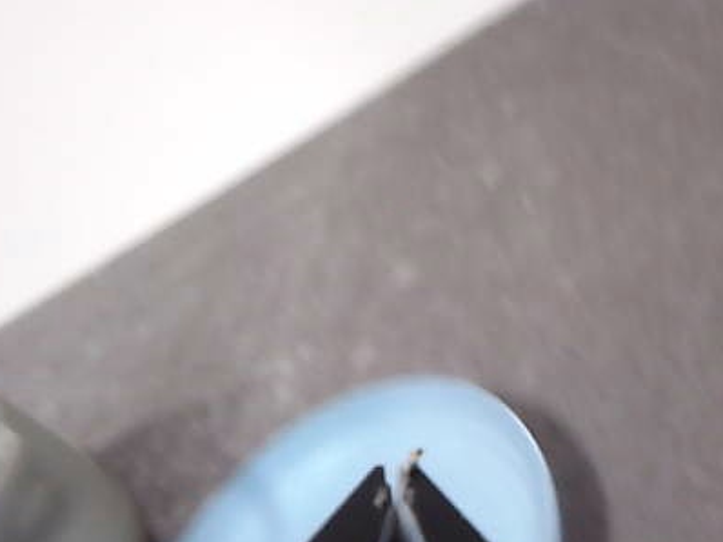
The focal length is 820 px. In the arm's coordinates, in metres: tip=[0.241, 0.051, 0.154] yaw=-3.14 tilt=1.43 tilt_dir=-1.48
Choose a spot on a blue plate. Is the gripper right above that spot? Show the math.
Blue plate: pixel (473, 442)
Spot straight below the gripper: below the image
Gap right in the image: about -0.036 m
Gap up in the image: about 0.167 m
Image right, in the arm's axes = (cos(yaw), sin(yaw)) = (cos(-3.14), sin(-3.14)) = (-1.000, -0.002)
Image up, in the arm's axes = (-sin(yaw), cos(yaw)) = (0.002, -1.000)
Move = gap right * image right + gap up * image up = -0.036 * (-1.000, -0.002) + 0.167 * (0.002, -1.000) = (0.036, -0.167) m
New position = tip + move = (0.241, 0.051) + (0.036, -0.167) = (0.277, -0.116) m
Length of the move = sqrt(0.036^2 + (-0.167)^2) = 0.171 m
Lined up (within 0.02 m)? 0.171 >= 0.02, so no
